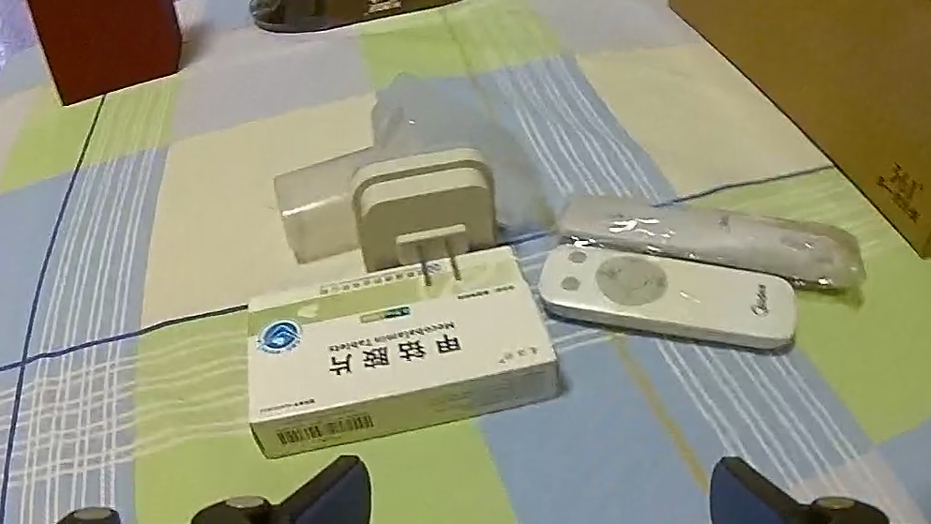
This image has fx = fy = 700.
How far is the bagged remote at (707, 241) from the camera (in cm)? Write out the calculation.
True size ~ 14.9 cm
Edges: (558, 221), (863, 263)
Apparent size = sqrt((863 - 558)**2 + (263 - 221)**2) = 308 px
Distance = focal length * true size / apparent size = 700 * 14.9 / 308 = 33.9 cm
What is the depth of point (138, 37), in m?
0.441
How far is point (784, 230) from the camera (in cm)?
31.9
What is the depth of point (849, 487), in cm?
24.6
